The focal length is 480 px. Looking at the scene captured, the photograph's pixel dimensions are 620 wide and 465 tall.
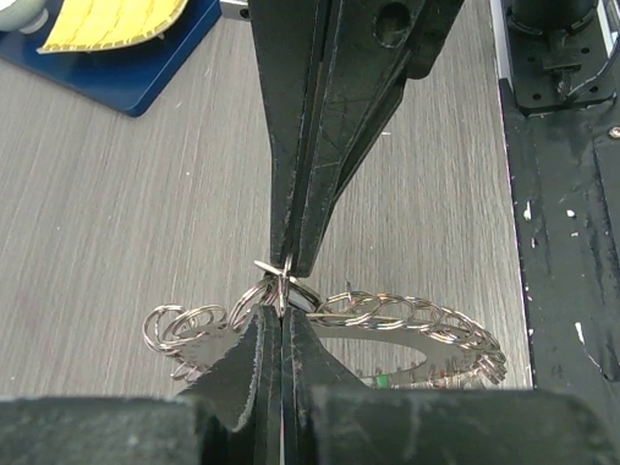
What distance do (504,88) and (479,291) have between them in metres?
0.184

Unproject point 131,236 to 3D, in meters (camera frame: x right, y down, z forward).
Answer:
(-0.172, 0.004, 0.457)

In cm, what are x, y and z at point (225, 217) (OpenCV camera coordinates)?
(-7.7, -1.3, 43.6)

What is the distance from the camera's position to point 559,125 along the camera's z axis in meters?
0.387

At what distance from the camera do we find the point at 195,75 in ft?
1.757

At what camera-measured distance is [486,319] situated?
335mm

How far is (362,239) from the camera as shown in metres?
0.389

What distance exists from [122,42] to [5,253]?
0.871 ft

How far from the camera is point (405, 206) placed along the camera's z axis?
392mm

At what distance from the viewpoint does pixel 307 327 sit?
0.400 ft

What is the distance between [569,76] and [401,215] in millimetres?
174

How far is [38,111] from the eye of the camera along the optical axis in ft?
1.928

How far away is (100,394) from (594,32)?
1.666 feet

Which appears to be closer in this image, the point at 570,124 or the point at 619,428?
the point at 619,428

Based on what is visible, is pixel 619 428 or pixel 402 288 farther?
pixel 402 288

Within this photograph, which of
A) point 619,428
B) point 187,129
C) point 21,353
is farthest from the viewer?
point 187,129

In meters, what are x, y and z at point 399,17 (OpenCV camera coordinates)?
(0.021, -0.051, 0.117)

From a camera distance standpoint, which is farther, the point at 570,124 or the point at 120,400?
the point at 570,124

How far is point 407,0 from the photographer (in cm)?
11.3

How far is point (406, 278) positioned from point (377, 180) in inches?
3.64

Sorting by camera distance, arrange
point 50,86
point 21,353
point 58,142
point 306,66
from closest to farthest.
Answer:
point 306,66, point 21,353, point 58,142, point 50,86

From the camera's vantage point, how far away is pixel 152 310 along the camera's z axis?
412 millimetres

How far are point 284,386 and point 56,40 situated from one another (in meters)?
0.648
